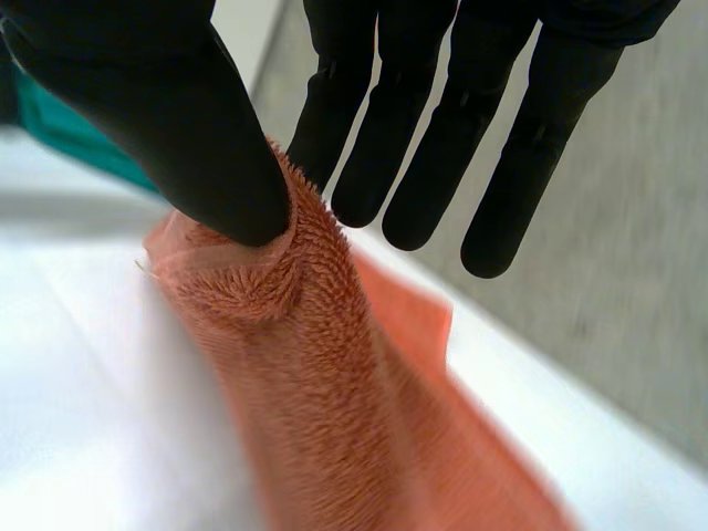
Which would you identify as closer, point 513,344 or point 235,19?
point 513,344

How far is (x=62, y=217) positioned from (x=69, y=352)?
0.559 ft

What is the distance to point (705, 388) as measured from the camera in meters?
0.550

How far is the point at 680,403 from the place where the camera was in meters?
0.566

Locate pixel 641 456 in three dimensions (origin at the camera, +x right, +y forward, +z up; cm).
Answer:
(34.9, 51.8, -23.4)

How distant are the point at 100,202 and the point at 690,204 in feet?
2.264

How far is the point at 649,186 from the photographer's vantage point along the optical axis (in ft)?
1.825

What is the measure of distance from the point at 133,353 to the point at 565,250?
56.6 cm

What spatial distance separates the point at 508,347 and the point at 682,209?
27.7cm

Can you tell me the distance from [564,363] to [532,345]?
0.050 meters

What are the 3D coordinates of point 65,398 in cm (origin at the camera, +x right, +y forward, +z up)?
(-18.4, 28.0, -8.9)

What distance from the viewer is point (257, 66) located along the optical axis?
92.1 cm

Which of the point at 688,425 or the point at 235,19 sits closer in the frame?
the point at 688,425

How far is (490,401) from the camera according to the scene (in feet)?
1.596

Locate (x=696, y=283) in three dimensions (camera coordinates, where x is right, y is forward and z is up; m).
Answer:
(0.435, 0.541, -0.027)

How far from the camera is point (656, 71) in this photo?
0.537 meters

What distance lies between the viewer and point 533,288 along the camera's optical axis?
2.157ft

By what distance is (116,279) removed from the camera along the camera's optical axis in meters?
0.382

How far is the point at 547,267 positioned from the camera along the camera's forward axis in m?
0.642

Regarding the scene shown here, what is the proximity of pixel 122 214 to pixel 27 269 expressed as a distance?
0.405 feet
